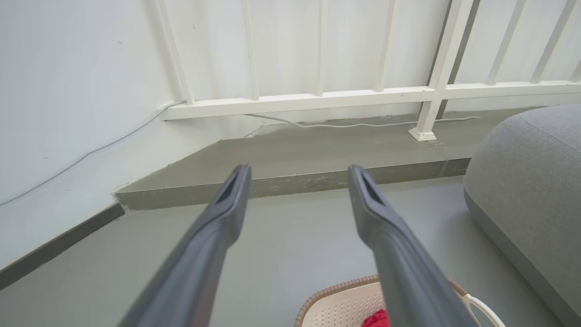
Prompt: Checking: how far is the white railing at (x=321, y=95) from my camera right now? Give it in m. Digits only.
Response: 0.725

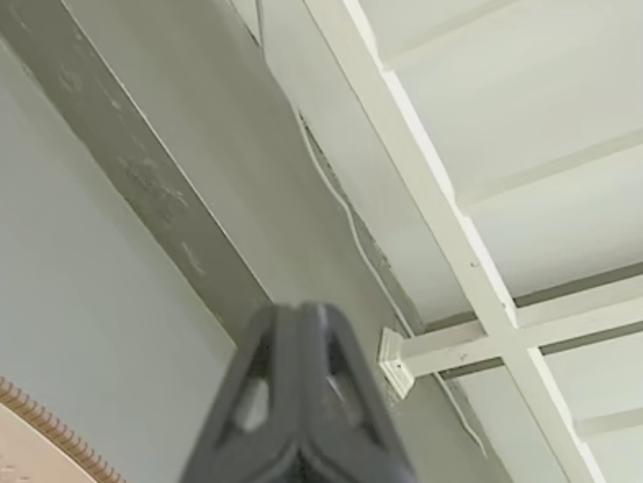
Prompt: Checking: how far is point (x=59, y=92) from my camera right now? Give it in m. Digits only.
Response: 0.734

